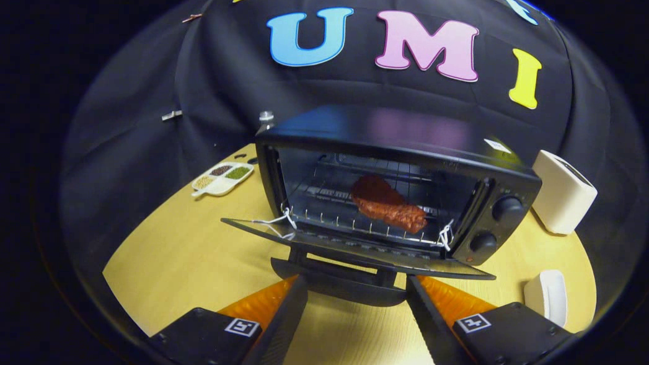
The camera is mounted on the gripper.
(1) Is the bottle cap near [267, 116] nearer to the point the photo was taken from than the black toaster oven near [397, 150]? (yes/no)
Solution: no
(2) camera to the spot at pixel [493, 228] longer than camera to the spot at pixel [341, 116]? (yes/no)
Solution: no
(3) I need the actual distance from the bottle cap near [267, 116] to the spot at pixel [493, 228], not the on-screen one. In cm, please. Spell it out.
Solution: forty-four centimetres
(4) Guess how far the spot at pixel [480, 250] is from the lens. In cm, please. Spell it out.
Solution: eighteen centimetres
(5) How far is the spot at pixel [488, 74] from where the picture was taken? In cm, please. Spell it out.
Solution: forty-three centimetres
